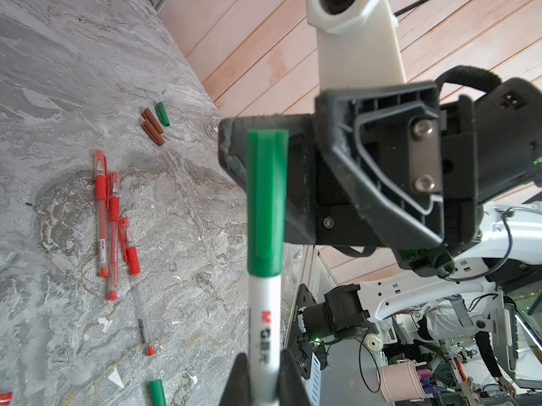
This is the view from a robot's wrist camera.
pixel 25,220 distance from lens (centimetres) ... 22.4
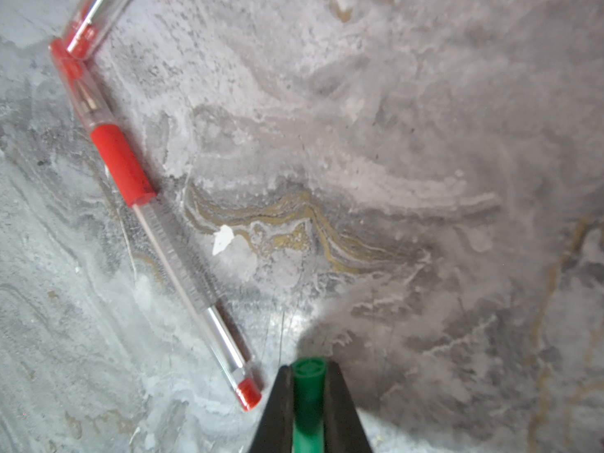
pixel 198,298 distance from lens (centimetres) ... 10.6
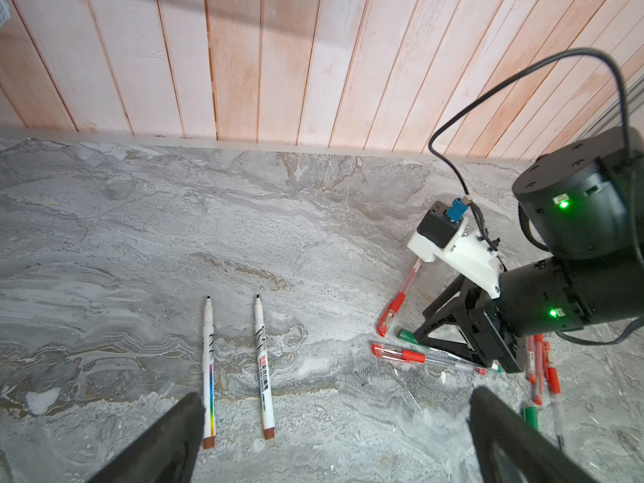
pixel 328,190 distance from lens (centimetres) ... 44.3
